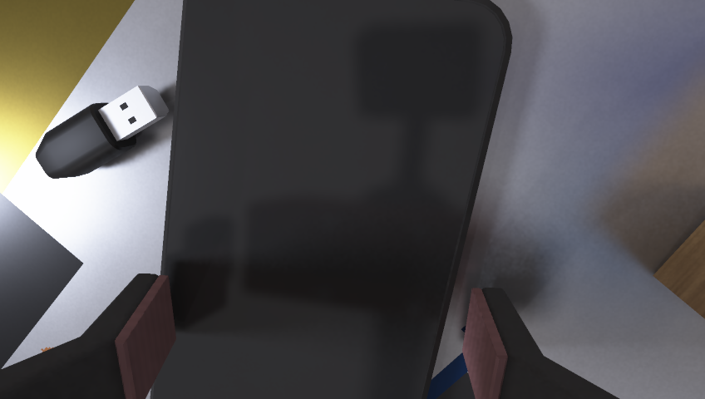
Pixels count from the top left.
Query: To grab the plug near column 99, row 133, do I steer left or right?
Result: Left.
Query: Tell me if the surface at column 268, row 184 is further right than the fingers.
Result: No.
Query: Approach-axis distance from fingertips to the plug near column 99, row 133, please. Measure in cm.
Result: 0.9 centimetres.
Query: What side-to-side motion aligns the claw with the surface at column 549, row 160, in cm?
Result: Right: 5.3 centimetres.
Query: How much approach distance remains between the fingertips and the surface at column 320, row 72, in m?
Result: 0.009 metres.
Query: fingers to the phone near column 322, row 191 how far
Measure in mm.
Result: 30 millimetres.
